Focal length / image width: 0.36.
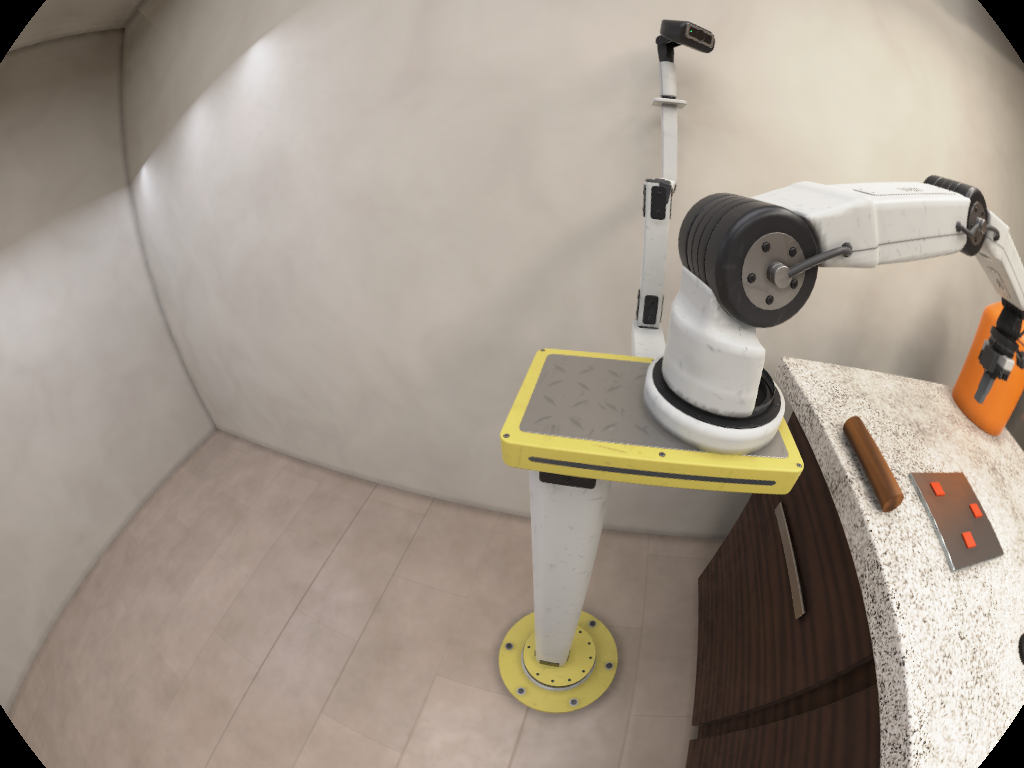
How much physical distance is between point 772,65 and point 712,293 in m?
0.752

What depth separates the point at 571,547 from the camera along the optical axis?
0.409 meters

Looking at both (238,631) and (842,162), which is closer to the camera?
(842,162)

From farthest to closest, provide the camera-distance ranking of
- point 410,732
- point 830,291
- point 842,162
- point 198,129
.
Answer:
point 198,129
point 410,732
point 830,291
point 842,162

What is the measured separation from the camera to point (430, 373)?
1110 millimetres

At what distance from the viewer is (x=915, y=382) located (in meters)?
0.470

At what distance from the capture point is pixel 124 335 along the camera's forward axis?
1209 mm

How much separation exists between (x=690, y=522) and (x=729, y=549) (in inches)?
14.14

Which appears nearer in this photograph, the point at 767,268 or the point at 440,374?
the point at 767,268

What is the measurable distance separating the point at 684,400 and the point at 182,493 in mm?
2461

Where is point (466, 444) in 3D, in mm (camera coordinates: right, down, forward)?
(-158, 210, 1244)

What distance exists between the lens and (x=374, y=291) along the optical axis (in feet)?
3.269

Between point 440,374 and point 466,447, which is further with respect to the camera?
point 466,447

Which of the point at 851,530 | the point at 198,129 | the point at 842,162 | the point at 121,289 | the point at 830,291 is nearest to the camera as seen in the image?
the point at 851,530

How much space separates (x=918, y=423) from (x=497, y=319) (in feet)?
3.337

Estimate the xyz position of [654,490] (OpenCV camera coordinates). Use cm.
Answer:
(48.1, 36.0, 113.1)

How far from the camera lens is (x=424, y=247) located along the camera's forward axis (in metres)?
0.880

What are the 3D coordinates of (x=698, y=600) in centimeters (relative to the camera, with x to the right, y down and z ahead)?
(61.9, 71.8, 94.9)

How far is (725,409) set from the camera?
24.4cm

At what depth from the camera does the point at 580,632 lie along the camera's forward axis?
0.881 m

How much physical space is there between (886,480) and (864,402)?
0.854 ft

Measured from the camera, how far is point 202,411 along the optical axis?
5.999 feet

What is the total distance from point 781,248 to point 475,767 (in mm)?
1260
